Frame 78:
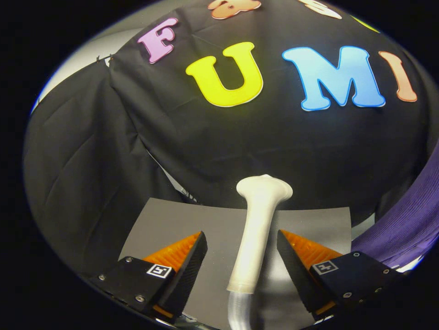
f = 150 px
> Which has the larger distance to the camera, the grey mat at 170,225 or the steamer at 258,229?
grey mat
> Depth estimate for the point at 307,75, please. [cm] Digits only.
36.0
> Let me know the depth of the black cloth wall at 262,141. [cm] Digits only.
61.3
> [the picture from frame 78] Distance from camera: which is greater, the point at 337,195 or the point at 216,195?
point at 216,195
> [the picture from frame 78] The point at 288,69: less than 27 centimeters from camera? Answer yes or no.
No
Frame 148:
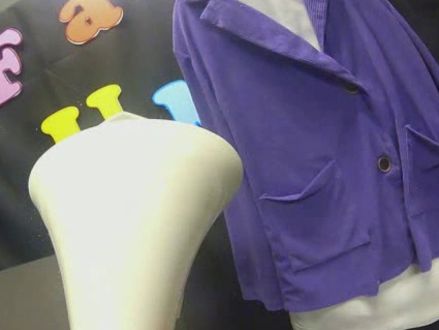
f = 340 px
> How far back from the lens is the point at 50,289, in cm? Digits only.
46.0
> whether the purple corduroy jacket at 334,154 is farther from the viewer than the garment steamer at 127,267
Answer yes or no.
Yes
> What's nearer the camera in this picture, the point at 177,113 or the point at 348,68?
point at 348,68
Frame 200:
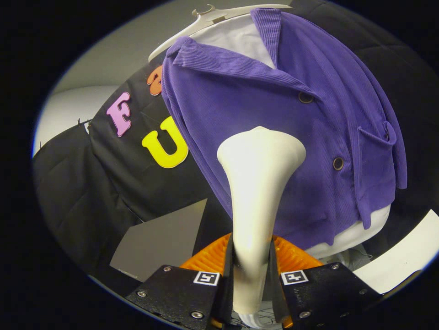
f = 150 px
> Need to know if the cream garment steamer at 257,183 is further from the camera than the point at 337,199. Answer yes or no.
No
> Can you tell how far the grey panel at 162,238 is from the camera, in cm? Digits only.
34.2
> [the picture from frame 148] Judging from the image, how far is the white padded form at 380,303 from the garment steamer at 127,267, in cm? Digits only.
50.1
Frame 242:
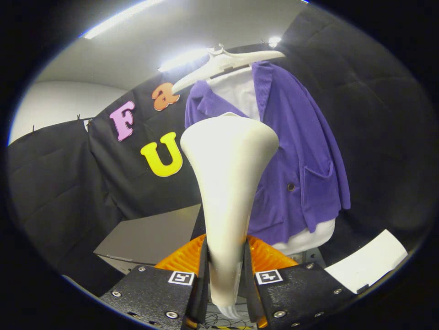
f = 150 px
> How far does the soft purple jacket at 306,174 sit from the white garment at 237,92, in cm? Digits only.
29.6
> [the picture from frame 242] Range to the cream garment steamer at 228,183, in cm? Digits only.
12.0
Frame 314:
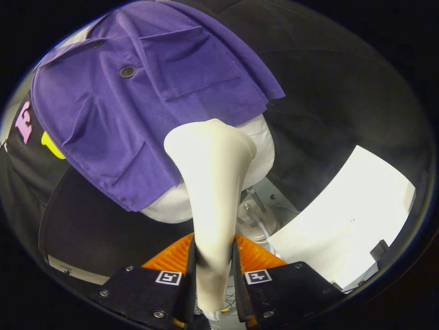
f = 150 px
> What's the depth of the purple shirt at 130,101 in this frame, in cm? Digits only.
15.9
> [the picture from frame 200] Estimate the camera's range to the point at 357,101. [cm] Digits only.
13.0
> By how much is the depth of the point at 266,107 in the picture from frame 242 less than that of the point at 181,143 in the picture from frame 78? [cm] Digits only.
42.3
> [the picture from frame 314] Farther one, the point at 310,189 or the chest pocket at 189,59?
point at 310,189
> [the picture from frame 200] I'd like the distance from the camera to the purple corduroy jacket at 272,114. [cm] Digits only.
18.9
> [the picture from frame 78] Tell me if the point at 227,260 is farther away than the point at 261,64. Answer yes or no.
No
